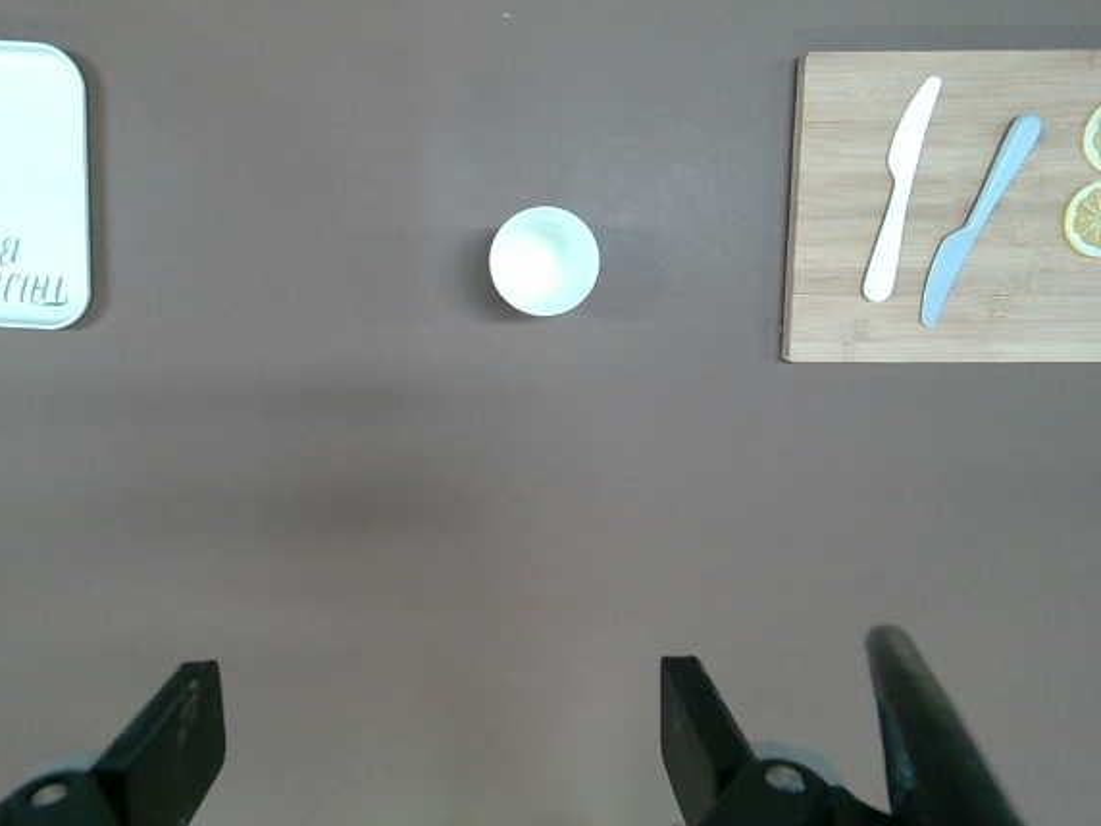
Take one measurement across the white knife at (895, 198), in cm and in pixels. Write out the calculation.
Physical span ≈ 16.8 cm
Edge pixels: (872, 301), (923, 84)
Span in the image = sqrt((923 - 872)^2 + (301 - 84)^2) = 223 px
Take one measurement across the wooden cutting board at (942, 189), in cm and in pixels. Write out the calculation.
Physical span ≈ 23.7 cm
Edge pixels: (942, 52), (942, 361)
Span in the image = 361 - 52 = 309 px
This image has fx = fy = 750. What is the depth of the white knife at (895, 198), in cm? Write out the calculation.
Depth = focal length * physical span / span in the image = 750 * 16.8 / 223 = 56.5 cm
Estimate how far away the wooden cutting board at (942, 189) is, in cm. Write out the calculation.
Depth = focal length * physical span / span in the image = 750 * 23.7 / 309 = 57.5 cm
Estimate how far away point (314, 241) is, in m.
0.601
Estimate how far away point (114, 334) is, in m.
0.614
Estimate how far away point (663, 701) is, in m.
0.146
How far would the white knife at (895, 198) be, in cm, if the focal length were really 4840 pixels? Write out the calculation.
Depth = focal length * physical span / span in the image = 4840 * 16.8 / 223 = 364.6 cm
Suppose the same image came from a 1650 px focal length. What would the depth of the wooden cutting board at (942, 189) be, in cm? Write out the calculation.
Depth = focal length * physical span / span in the image = 1650 * 23.7 / 309 = 126.6 cm
